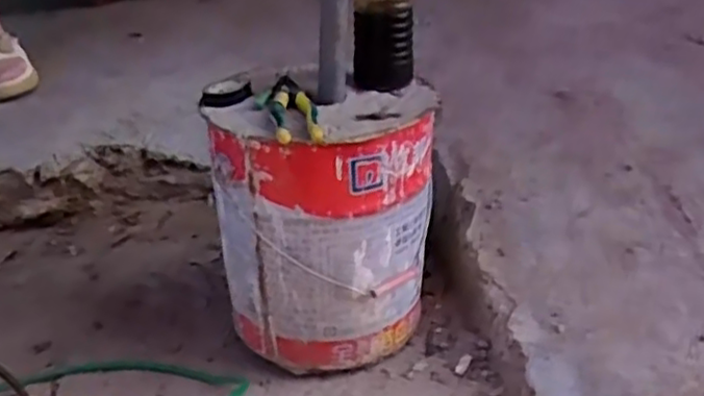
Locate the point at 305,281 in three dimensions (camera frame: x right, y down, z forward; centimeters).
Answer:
(-5.5, 9.9, 83.9)

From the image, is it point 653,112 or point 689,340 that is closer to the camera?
point 689,340

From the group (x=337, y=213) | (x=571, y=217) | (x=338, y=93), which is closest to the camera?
(x=337, y=213)

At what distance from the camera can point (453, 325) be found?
0.975 meters

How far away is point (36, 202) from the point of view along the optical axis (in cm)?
127.8

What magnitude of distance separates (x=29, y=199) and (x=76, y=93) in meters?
0.216

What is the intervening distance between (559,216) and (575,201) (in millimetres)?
37

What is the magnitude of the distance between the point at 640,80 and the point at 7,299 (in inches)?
44.98

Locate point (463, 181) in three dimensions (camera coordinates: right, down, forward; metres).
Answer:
(0.172, -0.025, 1.092)

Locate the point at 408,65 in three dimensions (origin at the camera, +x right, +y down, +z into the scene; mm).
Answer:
(71, -166, 889)

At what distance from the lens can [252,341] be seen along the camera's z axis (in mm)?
936

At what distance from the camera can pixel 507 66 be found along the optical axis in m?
1.216

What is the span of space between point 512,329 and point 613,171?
1.101ft

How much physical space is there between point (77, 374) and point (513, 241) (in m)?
0.628

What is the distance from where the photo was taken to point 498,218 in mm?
1029

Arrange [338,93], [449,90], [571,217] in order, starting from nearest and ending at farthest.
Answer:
[338,93], [571,217], [449,90]

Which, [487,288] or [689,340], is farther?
[487,288]

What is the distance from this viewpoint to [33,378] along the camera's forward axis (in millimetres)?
982

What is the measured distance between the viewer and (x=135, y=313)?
109.9 cm

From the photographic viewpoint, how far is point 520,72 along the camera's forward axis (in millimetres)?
1221

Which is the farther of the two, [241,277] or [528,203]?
[528,203]

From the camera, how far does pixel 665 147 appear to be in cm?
110.2

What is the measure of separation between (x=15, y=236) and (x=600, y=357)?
102.1cm
